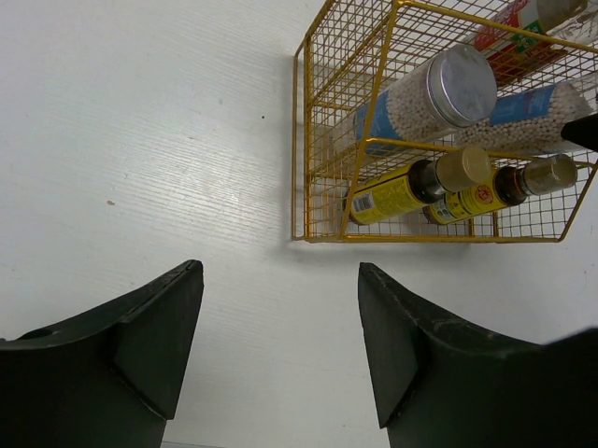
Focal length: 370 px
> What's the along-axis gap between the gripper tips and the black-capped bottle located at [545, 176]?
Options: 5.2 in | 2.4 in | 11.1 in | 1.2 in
5.2 in
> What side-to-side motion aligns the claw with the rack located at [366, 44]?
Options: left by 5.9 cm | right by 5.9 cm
right by 5.9 cm
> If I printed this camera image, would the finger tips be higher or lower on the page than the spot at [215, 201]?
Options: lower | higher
lower
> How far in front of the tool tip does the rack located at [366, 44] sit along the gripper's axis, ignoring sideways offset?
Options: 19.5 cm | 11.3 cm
19.5 cm
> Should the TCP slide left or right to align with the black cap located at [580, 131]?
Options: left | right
right
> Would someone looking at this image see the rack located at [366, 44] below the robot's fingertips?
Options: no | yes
no
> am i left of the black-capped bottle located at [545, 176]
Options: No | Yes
Yes
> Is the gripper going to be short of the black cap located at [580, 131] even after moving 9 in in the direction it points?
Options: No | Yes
No
